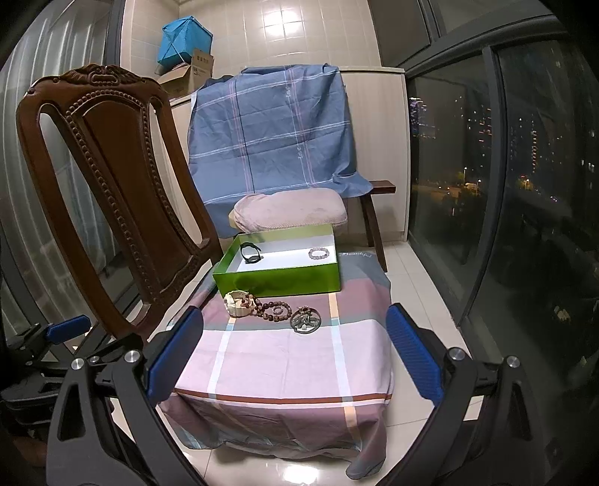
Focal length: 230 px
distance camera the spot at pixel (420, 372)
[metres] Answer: Approximately 0.072 m.
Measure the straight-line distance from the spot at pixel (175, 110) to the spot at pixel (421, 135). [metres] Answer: ~1.509 m
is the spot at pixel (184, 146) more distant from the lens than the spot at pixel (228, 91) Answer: yes
